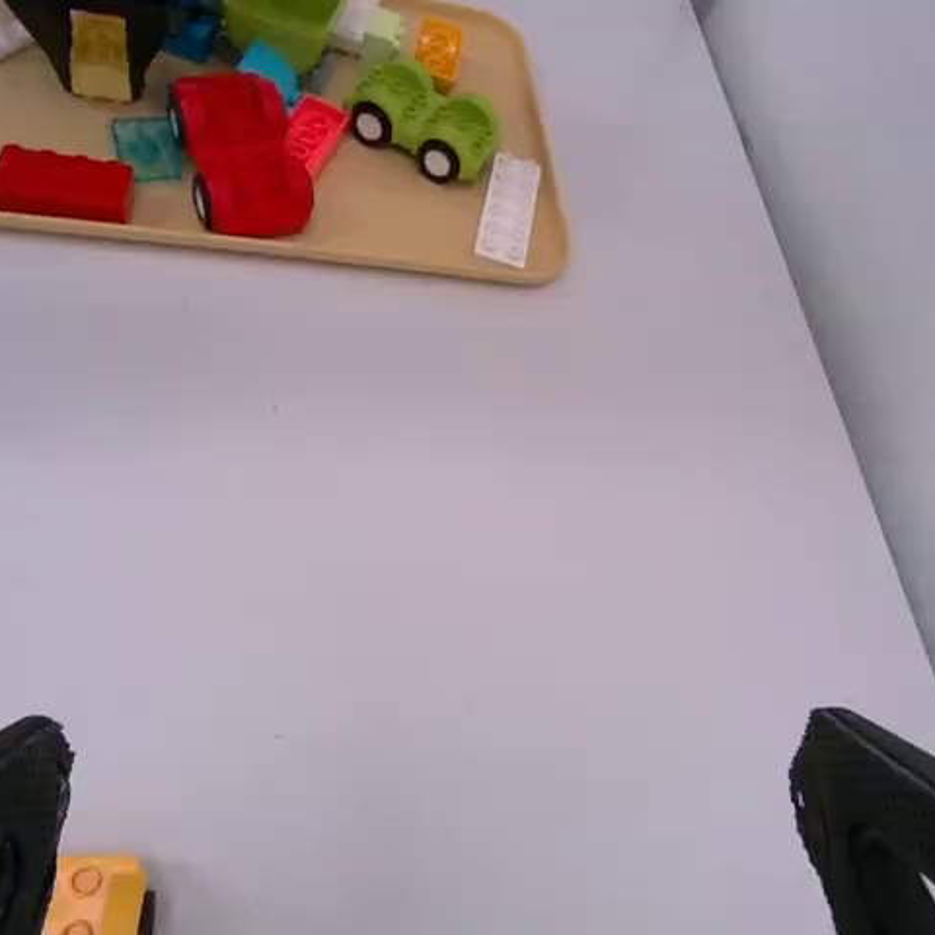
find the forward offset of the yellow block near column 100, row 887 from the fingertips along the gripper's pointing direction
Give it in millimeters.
94 millimeters
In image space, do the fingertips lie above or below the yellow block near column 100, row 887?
above
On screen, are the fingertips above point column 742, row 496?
no
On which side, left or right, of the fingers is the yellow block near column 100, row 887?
left
